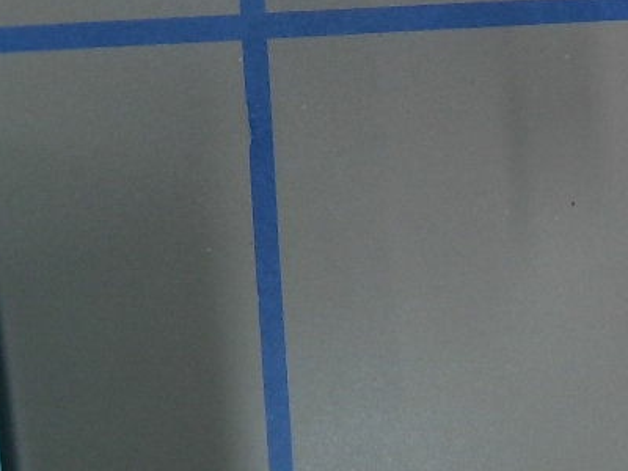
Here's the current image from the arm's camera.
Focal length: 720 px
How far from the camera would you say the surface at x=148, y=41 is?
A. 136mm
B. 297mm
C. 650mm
B
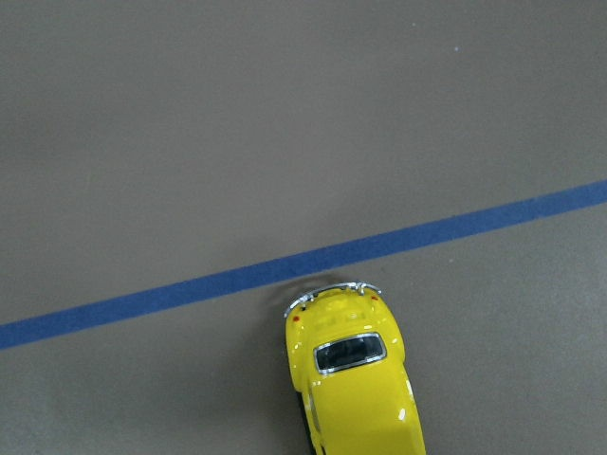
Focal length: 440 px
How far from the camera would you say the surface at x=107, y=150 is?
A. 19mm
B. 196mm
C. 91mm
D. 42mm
B
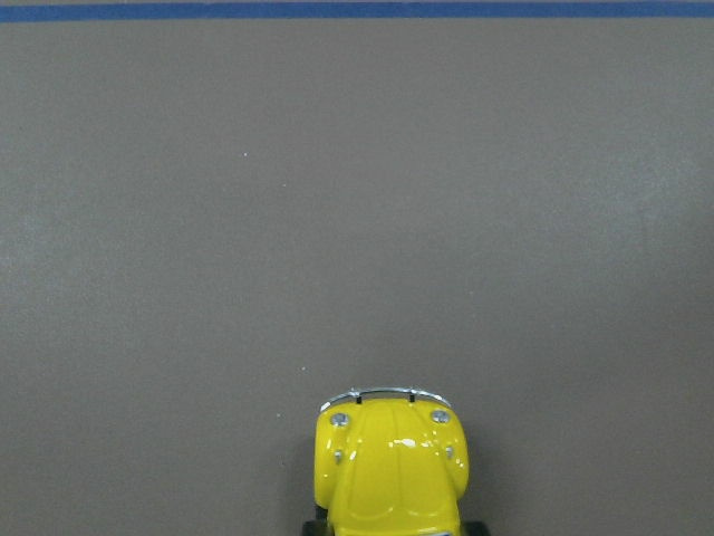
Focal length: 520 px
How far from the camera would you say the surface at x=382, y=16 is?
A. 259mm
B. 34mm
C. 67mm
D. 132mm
A
